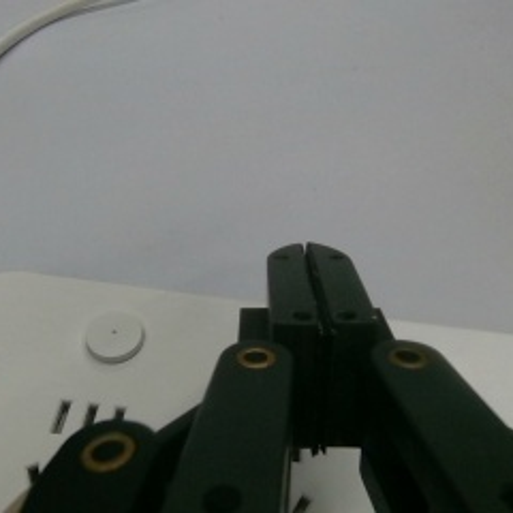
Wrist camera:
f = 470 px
### Can you tell how far the round button located at (116, 328) is from the camera?
(1) 218 millimeters (2) 120 millimeters
(2) 120 millimeters

### The round button located at (116, 328) — how wide is it in reality?
(1) 45 millimeters (2) 14 millimeters (3) 25 millimeters
(2) 14 millimeters

